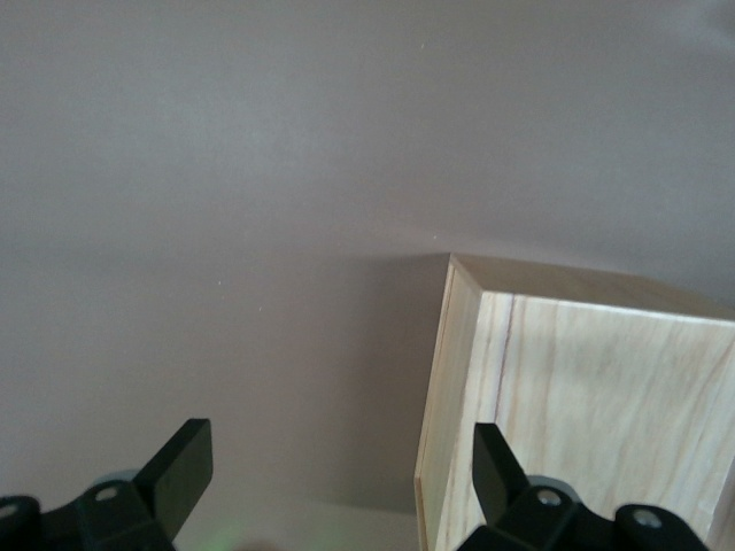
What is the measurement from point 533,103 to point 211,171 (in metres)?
0.420

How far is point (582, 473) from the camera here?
0.421 meters

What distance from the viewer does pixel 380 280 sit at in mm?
606

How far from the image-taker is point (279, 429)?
2.164ft

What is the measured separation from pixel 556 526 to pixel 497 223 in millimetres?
521

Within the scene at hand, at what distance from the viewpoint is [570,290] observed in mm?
438

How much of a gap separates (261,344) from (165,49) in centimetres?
40.3

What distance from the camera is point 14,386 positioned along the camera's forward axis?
2.179ft

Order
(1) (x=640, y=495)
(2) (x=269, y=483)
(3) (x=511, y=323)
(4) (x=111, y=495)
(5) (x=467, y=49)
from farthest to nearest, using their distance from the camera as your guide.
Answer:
(2) (x=269, y=483)
(5) (x=467, y=49)
(1) (x=640, y=495)
(3) (x=511, y=323)
(4) (x=111, y=495)

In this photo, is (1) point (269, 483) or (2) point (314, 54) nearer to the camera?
(2) point (314, 54)

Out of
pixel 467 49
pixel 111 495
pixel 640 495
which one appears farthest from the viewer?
pixel 467 49

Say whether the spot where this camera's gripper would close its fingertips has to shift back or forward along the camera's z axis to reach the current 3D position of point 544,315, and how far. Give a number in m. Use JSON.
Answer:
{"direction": "forward", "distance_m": 0.225}

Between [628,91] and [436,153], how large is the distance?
245 mm

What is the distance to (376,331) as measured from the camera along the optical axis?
0.621 meters

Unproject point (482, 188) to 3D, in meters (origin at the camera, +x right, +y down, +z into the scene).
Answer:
(0.144, -0.118, 0.575)

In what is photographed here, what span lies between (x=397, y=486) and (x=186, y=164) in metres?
0.551

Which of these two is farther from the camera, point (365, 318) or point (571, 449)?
point (365, 318)

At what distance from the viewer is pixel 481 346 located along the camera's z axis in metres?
0.397

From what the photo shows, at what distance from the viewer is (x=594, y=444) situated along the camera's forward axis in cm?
41.4

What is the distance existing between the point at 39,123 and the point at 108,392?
0.385m

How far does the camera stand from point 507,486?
0.116 meters

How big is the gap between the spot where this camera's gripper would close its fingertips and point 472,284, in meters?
0.302

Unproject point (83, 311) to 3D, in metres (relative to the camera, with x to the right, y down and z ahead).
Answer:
(-0.414, 0.045, 0.634)

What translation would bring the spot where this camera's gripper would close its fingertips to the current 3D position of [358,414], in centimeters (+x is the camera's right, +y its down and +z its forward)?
(-0.7, 13.4, 48.4)

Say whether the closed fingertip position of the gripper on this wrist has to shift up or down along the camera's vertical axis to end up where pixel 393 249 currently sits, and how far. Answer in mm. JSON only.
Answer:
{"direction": "up", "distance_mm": 103}

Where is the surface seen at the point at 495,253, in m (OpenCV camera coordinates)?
(0.165, -0.036, 0.592)

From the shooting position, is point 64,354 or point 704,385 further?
point 64,354
